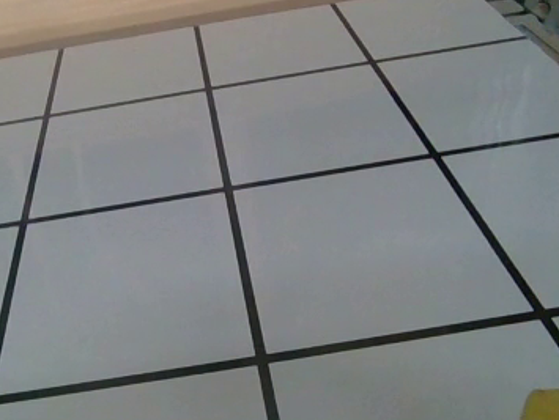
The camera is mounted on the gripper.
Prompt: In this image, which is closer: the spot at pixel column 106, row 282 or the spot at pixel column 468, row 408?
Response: spot at pixel column 468, row 408

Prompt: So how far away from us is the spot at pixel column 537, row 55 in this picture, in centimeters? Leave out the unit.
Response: 37.6

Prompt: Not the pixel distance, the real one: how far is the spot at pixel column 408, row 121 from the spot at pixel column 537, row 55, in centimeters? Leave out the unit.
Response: 10.1

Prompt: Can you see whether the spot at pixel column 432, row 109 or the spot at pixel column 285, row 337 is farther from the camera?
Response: spot at pixel column 432, row 109

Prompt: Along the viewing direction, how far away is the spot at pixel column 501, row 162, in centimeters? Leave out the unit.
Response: 30.0

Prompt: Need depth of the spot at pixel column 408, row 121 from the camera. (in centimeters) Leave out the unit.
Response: 33.3

